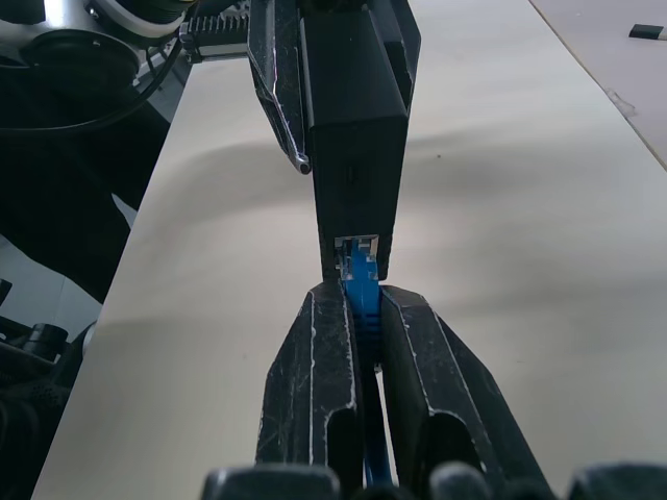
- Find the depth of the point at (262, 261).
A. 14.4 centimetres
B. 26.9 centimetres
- B
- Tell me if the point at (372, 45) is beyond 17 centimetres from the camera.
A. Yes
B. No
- B
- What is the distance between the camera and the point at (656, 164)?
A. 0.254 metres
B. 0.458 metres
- A
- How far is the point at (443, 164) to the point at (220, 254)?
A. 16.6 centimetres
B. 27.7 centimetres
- A
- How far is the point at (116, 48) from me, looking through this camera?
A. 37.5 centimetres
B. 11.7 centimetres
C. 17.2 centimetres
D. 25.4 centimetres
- D
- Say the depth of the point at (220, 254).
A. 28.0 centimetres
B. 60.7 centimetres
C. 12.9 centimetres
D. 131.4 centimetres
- A
